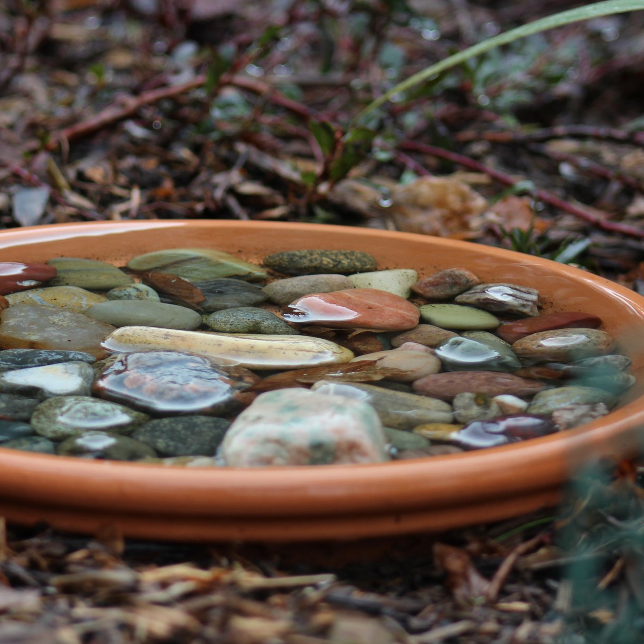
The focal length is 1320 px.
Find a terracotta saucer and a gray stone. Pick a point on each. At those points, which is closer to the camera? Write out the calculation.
Terracotta saucer: at (223, 486), depth ≈ 40.4 cm
Gray stone: at (145, 315), depth ≈ 54.5 cm
Depths: 40.4 < 54.5
Closer to the camera: terracotta saucer
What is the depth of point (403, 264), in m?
0.61
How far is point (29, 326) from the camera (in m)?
0.53
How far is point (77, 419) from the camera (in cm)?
46.2
